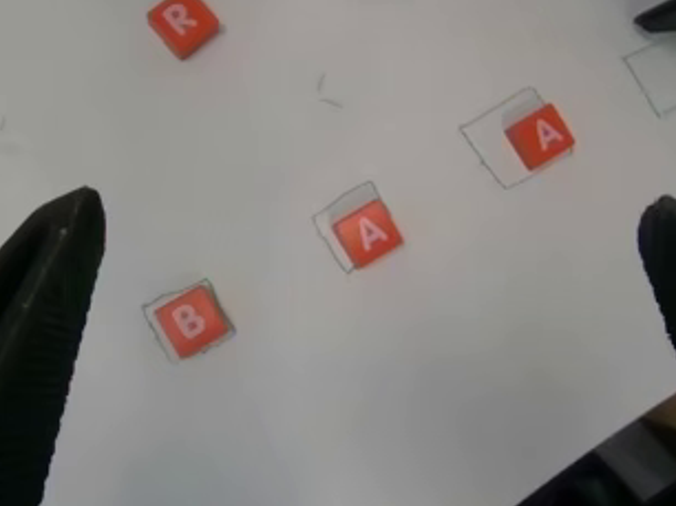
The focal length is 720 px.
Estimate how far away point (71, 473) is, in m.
0.384
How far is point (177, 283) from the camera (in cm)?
40.4
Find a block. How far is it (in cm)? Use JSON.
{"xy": [184, 23], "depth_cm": 40.7}
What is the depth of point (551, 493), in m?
0.455
